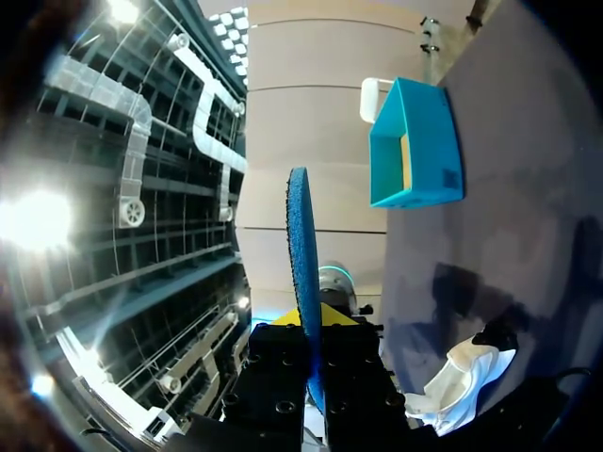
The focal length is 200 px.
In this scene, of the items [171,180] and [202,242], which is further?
[202,242]

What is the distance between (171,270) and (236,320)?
3418 millimetres

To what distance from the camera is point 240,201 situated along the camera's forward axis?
1.773m

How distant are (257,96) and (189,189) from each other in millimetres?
4056

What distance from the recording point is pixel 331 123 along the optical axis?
167.6 cm

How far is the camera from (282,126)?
1702 millimetres

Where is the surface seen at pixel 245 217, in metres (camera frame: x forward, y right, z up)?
(1.743, -0.637, 0.135)

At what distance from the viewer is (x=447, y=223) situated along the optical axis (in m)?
0.419

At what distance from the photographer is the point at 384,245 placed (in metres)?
1.722

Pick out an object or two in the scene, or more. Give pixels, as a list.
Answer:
- insole (299,234)

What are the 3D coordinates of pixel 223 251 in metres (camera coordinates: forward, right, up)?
(6.311, -3.137, -0.695)

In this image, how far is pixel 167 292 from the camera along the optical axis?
3522 mm

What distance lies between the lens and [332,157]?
1.807 meters

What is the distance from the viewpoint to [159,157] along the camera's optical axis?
320.7 centimetres

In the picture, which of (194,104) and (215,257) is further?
(215,257)

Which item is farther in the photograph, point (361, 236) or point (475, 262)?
point (361, 236)

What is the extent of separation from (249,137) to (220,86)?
450.5cm

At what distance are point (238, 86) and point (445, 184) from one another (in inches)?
261.98
